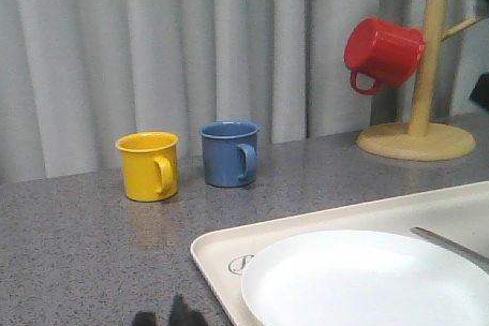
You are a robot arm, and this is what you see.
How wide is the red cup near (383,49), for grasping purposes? 89 mm
